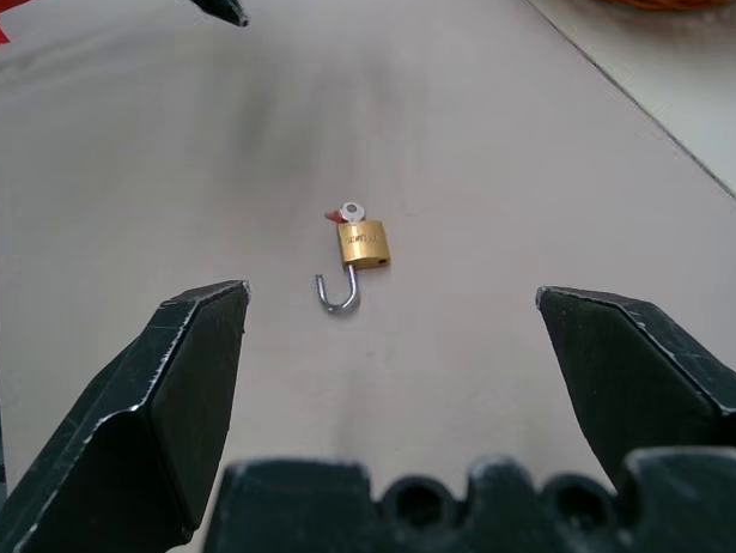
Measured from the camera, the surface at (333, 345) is 22 cm away.
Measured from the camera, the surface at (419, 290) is 23 cm away.
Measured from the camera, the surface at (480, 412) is 20 cm away.
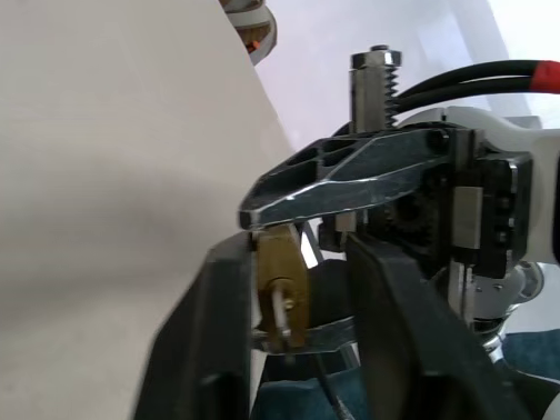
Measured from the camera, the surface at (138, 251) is 27 cm away.
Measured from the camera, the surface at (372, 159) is 11 cm away.
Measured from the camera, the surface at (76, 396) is 19 cm away.
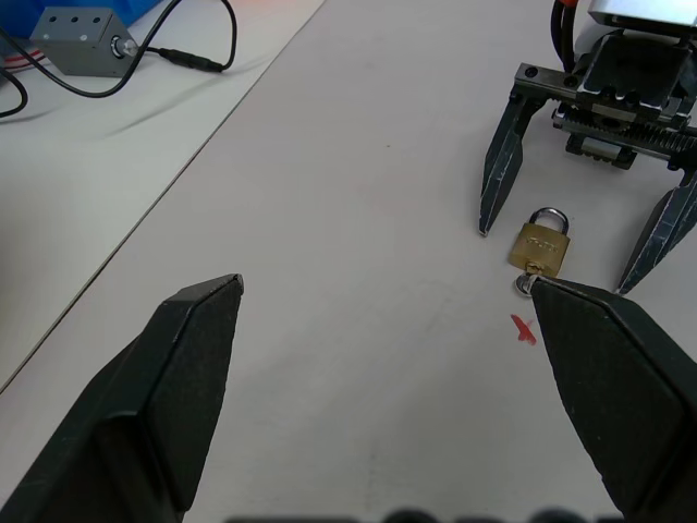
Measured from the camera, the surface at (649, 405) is 6 cm away.
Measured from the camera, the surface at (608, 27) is 19 cm away.
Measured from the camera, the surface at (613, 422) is 7 cm away.
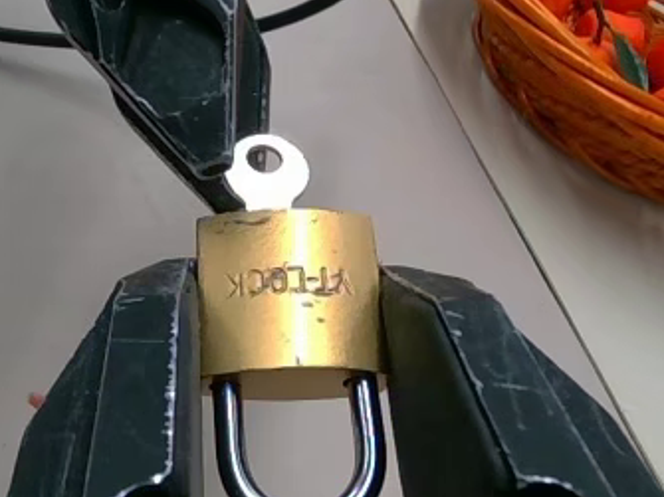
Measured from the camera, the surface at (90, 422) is 6 cm away.
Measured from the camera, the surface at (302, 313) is 9 cm away.
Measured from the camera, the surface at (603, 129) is 37 cm away.
